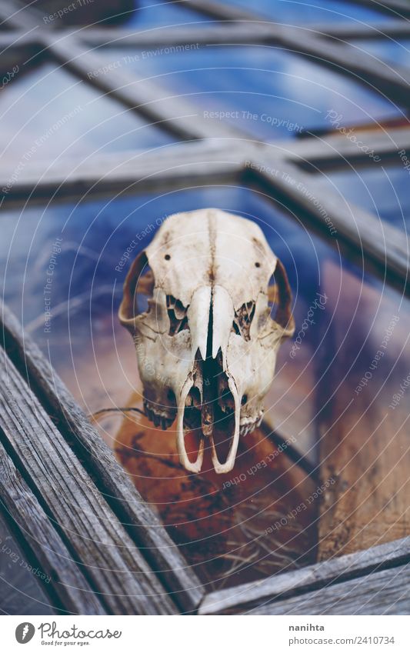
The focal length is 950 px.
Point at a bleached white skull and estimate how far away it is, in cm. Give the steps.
Pixel: (206, 328)
Opposite edges: (197, 471), (208, 208)
Span in pixels = √((208 − 197)² + (471 − 208)²) = 263 px
True span ≈ 14.0 cm
Distance from the camera = focal length × true span ÷ span in pixels = 950 × 14.0 ÷ 263 = 50.6 cm
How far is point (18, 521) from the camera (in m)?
0.447
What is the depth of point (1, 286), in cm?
61.6
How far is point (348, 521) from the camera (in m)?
0.483
